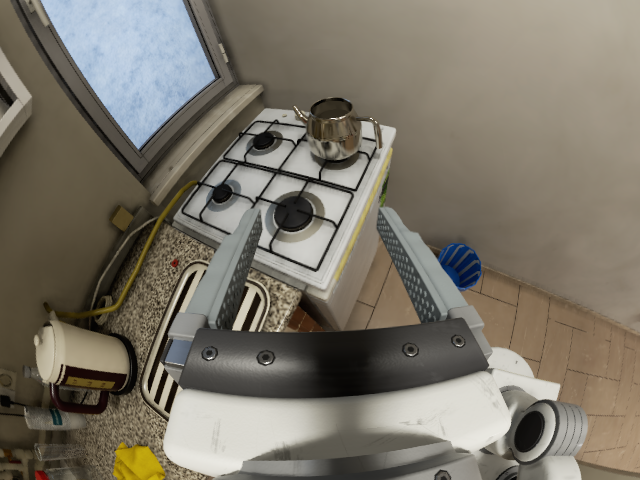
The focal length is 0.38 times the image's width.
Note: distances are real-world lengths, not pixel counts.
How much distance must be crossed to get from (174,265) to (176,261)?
1.2cm

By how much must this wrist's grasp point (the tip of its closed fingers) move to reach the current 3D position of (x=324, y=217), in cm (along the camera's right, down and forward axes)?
(1.0, -3.7, 39.6)

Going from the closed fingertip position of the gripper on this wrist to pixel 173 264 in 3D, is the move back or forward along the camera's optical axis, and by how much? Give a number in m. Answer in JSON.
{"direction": "forward", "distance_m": 0.376}

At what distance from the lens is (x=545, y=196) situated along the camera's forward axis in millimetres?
648

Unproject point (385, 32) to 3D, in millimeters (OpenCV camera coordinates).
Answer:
(187, -593, 497)

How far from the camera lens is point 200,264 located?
0.526 m

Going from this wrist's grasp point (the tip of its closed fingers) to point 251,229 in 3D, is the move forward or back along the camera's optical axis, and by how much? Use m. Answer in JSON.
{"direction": "back", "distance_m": 0.032}

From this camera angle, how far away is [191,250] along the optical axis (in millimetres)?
559

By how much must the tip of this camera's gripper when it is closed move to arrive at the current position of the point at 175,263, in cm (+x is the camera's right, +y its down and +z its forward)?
(-37.0, 7.5, 37.6)

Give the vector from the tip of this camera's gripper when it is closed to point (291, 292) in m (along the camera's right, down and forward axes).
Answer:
(-0.057, 0.121, 0.310)

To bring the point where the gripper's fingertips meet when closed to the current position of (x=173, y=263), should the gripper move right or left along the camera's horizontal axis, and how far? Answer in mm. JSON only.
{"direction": "left", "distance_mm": 377}

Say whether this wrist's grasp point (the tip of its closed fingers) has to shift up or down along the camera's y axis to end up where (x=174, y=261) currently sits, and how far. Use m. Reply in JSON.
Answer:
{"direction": "down", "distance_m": 0.071}

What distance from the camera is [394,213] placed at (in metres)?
0.155

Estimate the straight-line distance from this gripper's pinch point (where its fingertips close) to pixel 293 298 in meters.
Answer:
0.335

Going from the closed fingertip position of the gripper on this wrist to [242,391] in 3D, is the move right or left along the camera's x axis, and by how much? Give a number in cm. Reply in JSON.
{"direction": "left", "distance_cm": 1.8}

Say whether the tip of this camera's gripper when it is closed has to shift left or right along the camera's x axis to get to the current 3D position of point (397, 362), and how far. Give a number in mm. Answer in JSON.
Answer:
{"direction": "right", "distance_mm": 19}

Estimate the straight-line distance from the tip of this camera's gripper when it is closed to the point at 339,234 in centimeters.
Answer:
37.3

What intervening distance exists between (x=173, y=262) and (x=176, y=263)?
1.2 centimetres

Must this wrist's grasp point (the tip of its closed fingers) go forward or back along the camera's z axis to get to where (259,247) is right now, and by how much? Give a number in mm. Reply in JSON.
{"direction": "forward", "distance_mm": 373}
